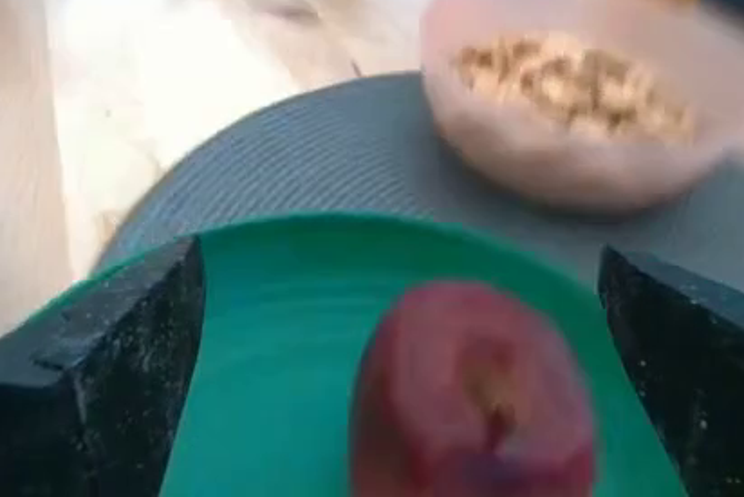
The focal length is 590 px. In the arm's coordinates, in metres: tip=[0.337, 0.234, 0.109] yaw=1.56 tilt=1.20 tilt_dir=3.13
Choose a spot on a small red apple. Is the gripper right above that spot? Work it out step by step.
Small red apple: at (475, 382)
Going straight down, the gripper lands at: (420, 370)
Gap right in the picture ≈ 0.013 m
Gap up in the picture ≈ -0.003 m
Picture right, in the arm's axes = (cos(yaw), sin(yaw)) = (cos(1.56), sin(1.56)) = (0.011, 1.000)
Picture up, in the arm's axes = (-sin(yaw), cos(yaw)) = (-1.000, 0.011)
Move = gap right × picture right + gap up × picture up = 0.013 × (0.011, 1.000) + (-0.003) × (-1.000, 0.011) = (0.003, 0.013) m
Goal = tip + move = (0.337, 0.234) + (0.003, 0.013) = (0.340, 0.247) m
Length of the move = √(0.003² + 0.013²) = 0.013 m
Lined up (within 0.02 m)? 0.013 < 0.02, so yes
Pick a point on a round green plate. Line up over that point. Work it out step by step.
Round green plate: at (271, 281)
Going straight down, the gripper lands at: (420, 370)
Gap right in the picture ≈ -0.050 m
Gap up in the picture ≈ 0.070 m
Picture right, in the arm's axes = (cos(yaw), sin(yaw)) = (cos(1.56), sin(1.56)) = (0.011, 1.000)
Picture up, in the arm's axes = (-sin(yaw), cos(yaw)) = (-1.000, 0.011)
Move = gap right × picture right + gap up × picture up = -0.050 × (0.011, 1.000) + 0.070 × (-1.000, 0.011) = (-0.071, -0.049) m
Goal = tip + move = (0.337, 0.234) + (-0.071, -0.049) = (0.266, 0.185) m
Length of the move = √((-0.071)² + (-0.049)²) = 0.086 m
Already lined up (within 0.02 m)? 0.086 ≥ 0.02, so no
